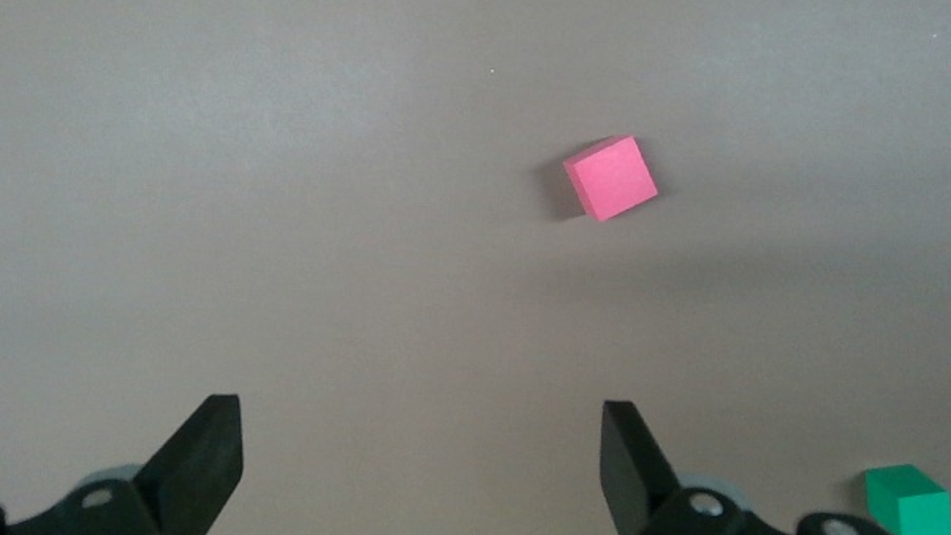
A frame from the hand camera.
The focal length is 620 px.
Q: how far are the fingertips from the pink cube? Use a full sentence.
The pink cube is located 16.7 inches from the end effector's fingertips.
